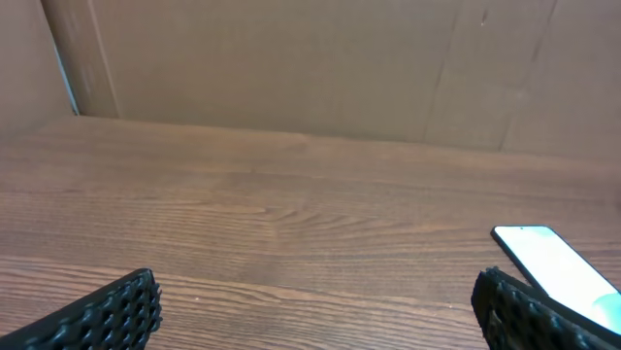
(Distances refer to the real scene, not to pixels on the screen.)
how far the spot at pixel (588, 72) from the spot at pixel (574, 276)
Answer: 39.5 cm
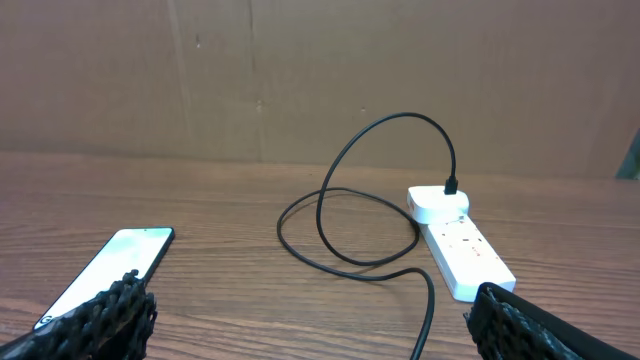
how far the spot at pixel (292, 312) from the spot at pixel (291, 23)
Answer: 44.2 cm
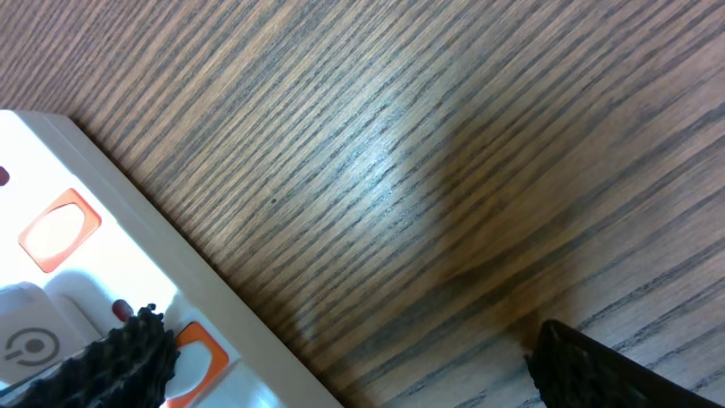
how far the spot at pixel (116, 17) from the spot at pixel (90, 192)
Answer: 5.8 cm
